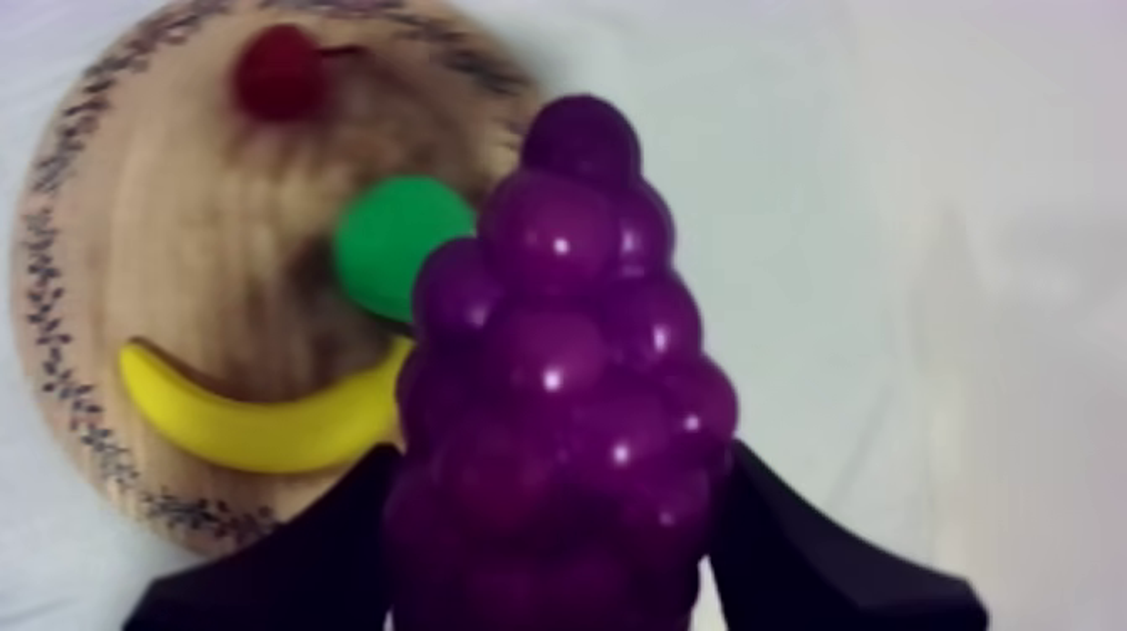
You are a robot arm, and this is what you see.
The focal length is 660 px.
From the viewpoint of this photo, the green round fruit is 10.3 inches away.
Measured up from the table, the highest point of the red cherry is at 1.6 inches.
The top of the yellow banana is 1.3 inches above the table.
